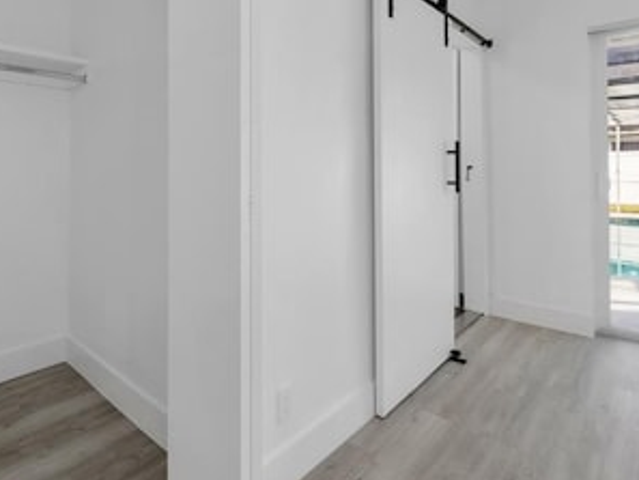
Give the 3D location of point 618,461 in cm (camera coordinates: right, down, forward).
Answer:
(109, 82, 219)

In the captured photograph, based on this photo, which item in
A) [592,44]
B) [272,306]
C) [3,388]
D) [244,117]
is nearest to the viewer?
[244,117]

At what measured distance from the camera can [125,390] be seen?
1.95 metres

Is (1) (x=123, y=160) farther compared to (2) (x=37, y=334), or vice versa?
(2) (x=37, y=334)

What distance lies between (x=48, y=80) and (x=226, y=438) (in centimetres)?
202

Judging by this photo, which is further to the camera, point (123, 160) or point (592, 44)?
point (592, 44)

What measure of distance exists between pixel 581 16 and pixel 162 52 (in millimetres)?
3060

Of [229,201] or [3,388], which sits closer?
[229,201]

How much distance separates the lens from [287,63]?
1.52 metres

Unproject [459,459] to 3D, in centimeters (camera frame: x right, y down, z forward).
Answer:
(48, 83, 205)

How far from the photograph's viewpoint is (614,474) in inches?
83.0

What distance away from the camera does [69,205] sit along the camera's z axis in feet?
7.18

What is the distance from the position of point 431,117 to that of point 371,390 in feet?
4.97

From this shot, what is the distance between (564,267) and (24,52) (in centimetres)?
375

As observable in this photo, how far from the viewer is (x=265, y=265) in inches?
61.3

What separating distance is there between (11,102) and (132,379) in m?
1.58

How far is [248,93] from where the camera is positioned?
98 cm

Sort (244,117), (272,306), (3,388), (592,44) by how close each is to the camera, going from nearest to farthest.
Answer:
(244,117)
(272,306)
(3,388)
(592,44)

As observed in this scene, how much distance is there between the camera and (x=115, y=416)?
1.95 m

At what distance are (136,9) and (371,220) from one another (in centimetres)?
153

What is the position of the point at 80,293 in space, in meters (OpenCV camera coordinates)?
(-1.39, 0.30, 2.18)

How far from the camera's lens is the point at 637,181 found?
830 cm

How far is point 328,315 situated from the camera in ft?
6.30
